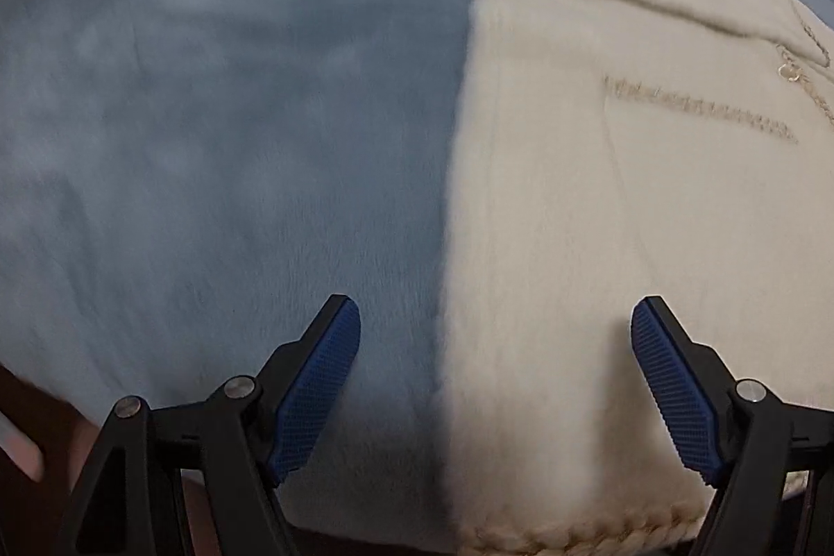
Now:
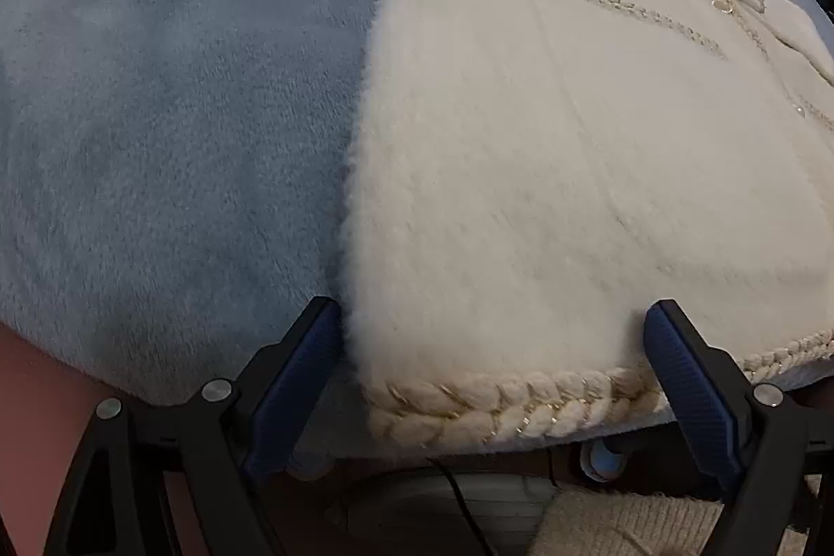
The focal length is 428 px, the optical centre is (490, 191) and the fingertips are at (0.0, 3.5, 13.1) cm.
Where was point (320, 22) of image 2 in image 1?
[395, 168]
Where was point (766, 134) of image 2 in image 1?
[831, 224]
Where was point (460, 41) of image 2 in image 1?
[534, 180]
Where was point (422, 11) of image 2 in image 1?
[494, 145]
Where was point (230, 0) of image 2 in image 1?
[305, 139]
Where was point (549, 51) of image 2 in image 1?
[620, 176]
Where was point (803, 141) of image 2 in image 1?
out of view
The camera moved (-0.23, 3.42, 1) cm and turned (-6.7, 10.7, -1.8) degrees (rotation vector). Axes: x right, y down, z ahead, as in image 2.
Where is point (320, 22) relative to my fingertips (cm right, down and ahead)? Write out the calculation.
In image 1: (395, 168)
Lens distortion: too large to triangulate
Depth by eye: about 14.6 cm
Right of the camera: about -6.5 cm
Down from the camera: about -6.5 cm
From the fingertips = (right, down, depth) - fingertips = (-6.5, -6.5, 14.6) - (0.0, 3.5, 13.1) = (-6.5, -10.0, 1.5) cm
Is that point where the fingertips would close? no
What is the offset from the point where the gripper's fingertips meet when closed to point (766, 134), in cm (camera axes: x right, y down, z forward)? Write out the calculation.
In image 1: (831, 224)
Lens distortion: too large to triangulate
Depth by eye: about 20.2 cm
Right of the camera: about 15.5 cm
Down from the camera: about -3.2 cm
From the fingertips = (right, down, depth) - fingertips = (15.5, -3.2, 20.2) - (0.0, 3.5, 13.1) = (15.5, -6.7, 7.1) cm
Is that point where the fingertips would close? no
